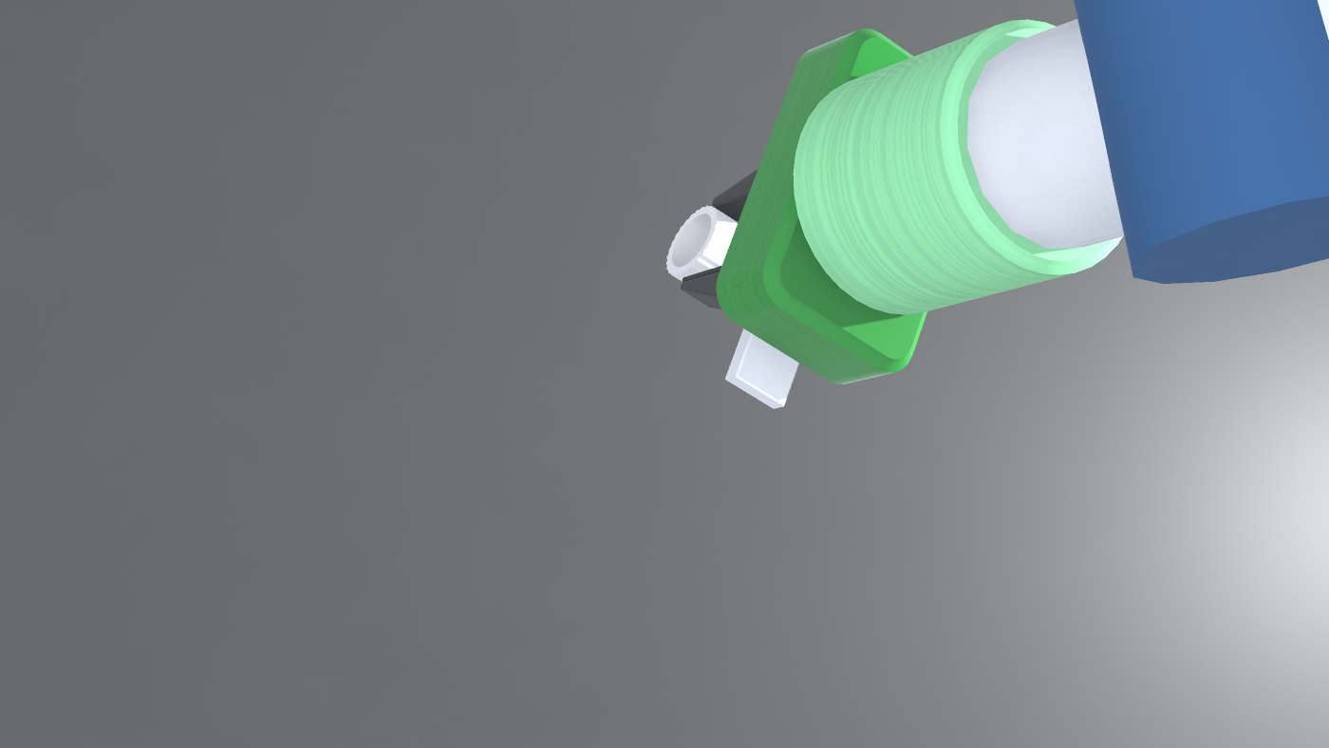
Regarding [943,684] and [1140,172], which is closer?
[1140,172]

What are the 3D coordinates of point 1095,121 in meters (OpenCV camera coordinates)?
(0.101, -0.059, 0.670)

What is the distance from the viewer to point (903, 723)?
1168 mm

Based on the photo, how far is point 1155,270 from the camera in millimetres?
666

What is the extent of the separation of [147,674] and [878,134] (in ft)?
1.772

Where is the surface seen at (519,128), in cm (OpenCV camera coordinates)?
(-6.2, -10.5, 121.8)

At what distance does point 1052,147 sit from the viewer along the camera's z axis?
68.4cm

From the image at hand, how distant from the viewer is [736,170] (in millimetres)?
1217

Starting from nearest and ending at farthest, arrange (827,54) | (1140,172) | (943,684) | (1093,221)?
(1140,172) → (1093,221) → (827,54) → (943,684)

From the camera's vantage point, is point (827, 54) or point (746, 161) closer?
point (827, 54)

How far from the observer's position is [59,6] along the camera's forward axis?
1.224 m

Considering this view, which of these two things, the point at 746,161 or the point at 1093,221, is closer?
the point at 1093,221

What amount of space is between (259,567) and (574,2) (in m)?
0.277

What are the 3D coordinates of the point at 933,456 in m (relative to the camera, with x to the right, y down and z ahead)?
(0.112, 0.034, 1.192)

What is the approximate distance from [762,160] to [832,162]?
4.8 centimetres

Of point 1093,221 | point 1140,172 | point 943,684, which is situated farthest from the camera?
point 943,684

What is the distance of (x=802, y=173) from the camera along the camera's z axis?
757 millimetres

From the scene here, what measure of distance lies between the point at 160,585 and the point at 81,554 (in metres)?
0.035

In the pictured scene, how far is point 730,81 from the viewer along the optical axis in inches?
48.23

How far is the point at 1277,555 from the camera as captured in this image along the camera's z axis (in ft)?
3.896

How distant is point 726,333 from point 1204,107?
1.895 feet

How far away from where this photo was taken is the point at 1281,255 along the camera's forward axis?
0.675 m
